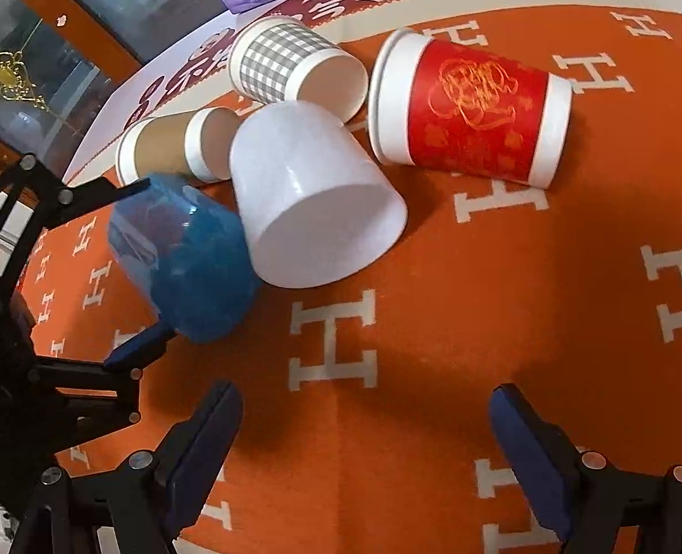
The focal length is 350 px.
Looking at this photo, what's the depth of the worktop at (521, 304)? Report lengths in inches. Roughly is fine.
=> 5 in
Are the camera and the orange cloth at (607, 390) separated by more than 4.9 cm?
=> yes
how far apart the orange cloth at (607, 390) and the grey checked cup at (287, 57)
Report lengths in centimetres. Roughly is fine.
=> 23 cm
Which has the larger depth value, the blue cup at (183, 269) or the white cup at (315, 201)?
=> the blue cup
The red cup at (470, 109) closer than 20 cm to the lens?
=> yes
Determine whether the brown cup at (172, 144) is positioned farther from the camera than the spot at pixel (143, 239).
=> yes
